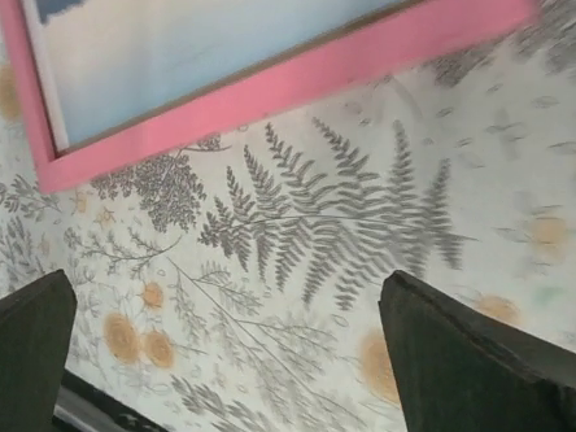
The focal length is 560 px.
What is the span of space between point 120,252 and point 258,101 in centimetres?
16.8

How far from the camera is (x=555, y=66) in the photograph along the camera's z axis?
0.223 metres

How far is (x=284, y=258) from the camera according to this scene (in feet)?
1.019

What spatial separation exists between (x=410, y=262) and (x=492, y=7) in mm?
114

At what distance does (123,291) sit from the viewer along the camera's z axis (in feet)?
1.300

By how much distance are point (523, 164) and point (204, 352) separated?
0.728ft

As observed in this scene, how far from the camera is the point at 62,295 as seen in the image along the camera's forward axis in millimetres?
135

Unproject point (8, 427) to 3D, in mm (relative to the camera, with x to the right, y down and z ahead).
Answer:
(-53, 40, 101)

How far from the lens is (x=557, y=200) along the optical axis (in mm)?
231

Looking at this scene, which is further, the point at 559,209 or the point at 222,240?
the point at 222,240

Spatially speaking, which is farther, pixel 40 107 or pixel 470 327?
pixel 40 107

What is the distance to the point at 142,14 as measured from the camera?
33.8 centimetres

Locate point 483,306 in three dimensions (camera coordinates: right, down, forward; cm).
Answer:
(8.4, 4.0, 25.5)

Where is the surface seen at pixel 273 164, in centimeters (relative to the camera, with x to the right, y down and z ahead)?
(-0.9, -2.8, 30.3)

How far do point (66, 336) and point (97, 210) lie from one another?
27.2cm

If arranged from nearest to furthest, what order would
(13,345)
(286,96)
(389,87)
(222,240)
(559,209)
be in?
(13,345) < (559,209) < (389,87) < (286,96) < (222,240)

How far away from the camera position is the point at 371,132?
26.9 centimetres

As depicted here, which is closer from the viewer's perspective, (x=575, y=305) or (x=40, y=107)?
(x=575, y=305)

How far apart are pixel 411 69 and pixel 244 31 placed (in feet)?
0.311

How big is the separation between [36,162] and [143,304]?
144 mm

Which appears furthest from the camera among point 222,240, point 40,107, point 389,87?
point 40,107

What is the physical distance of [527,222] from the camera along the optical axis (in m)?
0.238

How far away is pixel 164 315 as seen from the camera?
1.233 ft
